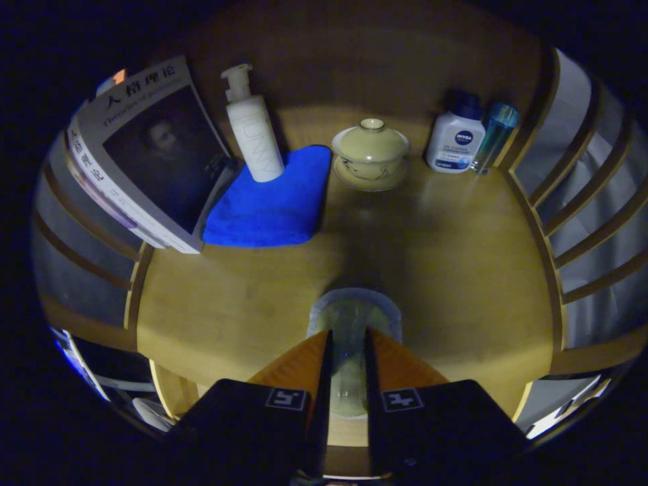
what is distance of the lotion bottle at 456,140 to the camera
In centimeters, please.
around 19.7 cm
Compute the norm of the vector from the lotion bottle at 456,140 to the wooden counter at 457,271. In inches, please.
around 6.8 in
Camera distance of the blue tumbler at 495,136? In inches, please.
around 7.2 in
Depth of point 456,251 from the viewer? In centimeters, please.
around 20.2 cm
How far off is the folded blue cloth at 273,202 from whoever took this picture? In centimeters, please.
around 24.8 cm
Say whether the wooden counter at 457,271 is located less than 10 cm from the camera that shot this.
no
